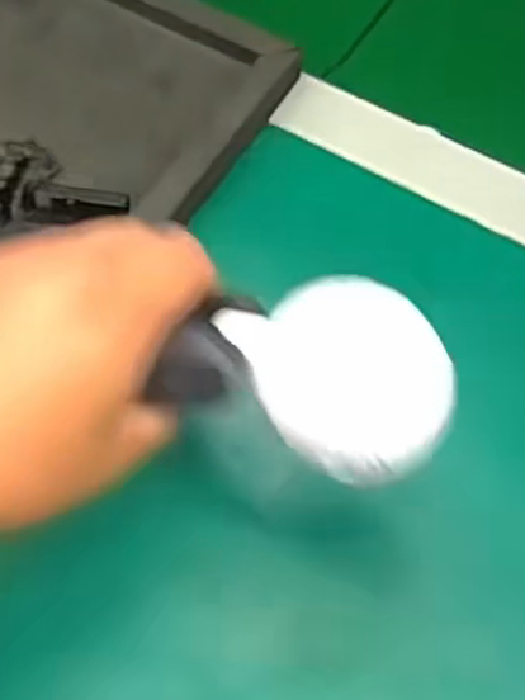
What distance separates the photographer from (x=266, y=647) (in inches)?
15.57

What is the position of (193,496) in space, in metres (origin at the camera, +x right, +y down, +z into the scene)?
(-0.030, 0.061, 0.405)

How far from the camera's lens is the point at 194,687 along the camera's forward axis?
0.39 meters

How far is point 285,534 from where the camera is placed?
1.329ft

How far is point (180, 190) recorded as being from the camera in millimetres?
469

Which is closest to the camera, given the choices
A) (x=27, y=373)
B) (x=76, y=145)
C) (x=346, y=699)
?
(x=27, y=373)

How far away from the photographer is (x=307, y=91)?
0.53 metres

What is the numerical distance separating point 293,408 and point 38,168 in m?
0.23

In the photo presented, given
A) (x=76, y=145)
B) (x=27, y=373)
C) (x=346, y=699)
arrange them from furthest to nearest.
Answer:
(x=76, y=145)
(x=346, y=699)
(x=27, y=373)

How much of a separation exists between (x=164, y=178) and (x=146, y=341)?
171 millimetres

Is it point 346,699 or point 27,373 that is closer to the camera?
point 27,373

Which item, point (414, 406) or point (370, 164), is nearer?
point (414, 406)

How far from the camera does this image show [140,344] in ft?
1.07

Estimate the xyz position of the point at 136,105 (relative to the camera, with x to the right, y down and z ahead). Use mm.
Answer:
(-69, -135, 507)

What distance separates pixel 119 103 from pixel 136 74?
2.2 centimetres

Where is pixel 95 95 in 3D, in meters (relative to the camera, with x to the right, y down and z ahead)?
(-0.094, -0.143, 0.514)

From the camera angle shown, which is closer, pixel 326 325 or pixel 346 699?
pixel 326 325

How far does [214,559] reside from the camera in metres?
0.40

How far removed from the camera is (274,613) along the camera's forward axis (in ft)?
1.31

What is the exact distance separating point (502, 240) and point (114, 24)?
25.2 centimetres

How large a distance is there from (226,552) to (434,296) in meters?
0.17

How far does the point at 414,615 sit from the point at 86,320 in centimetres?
19.2

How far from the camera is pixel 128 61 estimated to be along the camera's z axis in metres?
0.52
